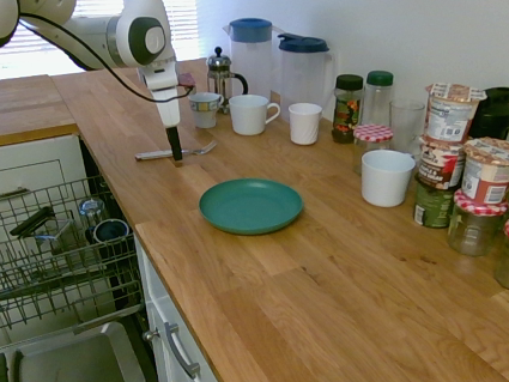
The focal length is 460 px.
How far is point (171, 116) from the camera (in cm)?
96.1
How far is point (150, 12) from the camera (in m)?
0.89
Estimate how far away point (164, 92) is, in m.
0.94
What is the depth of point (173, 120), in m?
0.96
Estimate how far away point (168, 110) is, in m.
0.95
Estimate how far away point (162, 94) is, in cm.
94.3
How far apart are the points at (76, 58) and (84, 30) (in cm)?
5.5
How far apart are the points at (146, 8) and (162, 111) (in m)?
0.19
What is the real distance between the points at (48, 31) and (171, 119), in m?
0.27
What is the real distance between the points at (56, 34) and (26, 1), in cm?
19.5
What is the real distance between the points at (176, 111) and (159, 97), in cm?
4.3
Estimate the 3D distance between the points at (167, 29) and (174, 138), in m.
0.22
